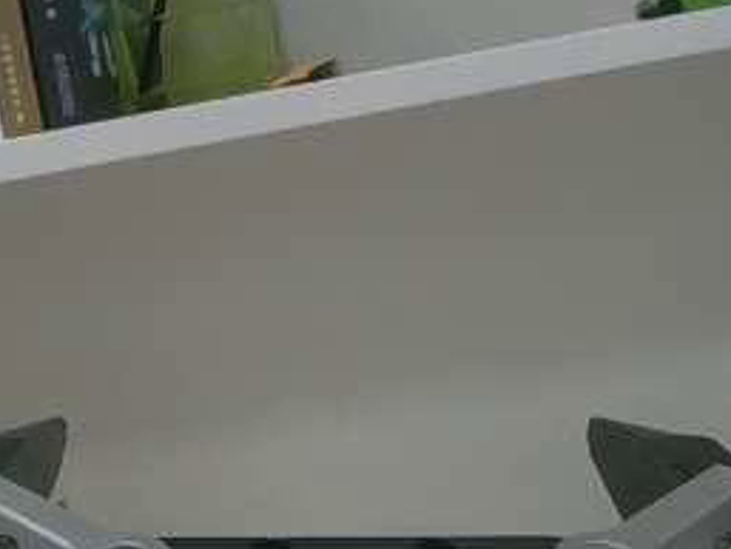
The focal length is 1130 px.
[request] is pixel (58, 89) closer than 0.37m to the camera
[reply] no
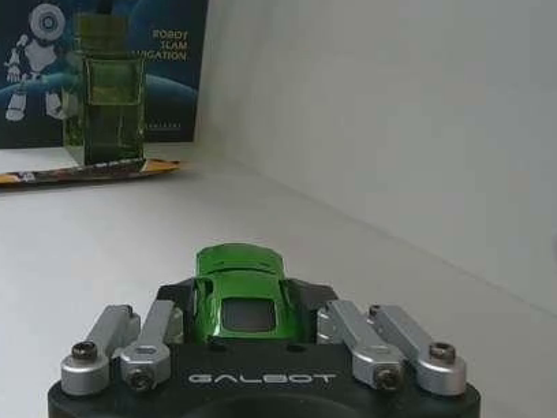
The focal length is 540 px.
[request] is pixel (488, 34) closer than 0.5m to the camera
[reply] yes
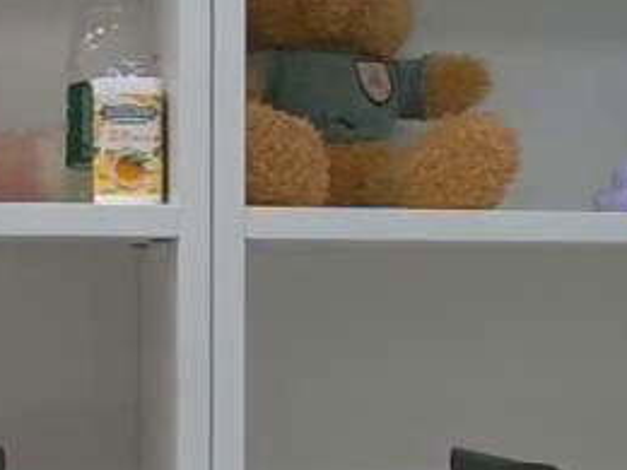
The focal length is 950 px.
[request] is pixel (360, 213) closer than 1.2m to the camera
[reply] yes
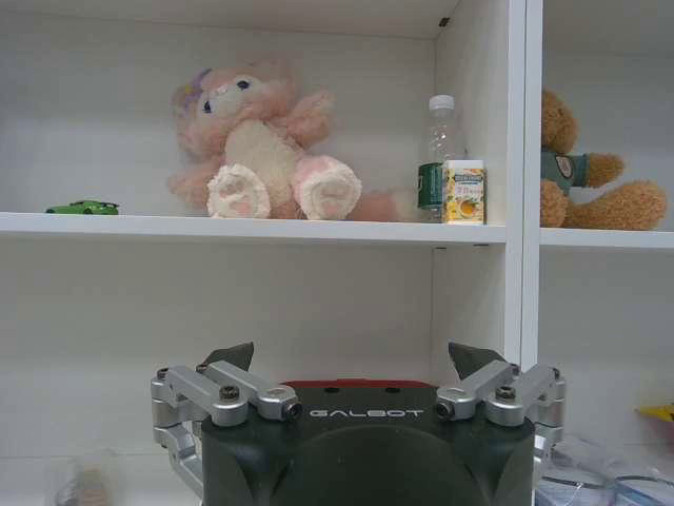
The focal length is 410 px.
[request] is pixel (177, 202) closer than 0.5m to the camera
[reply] no
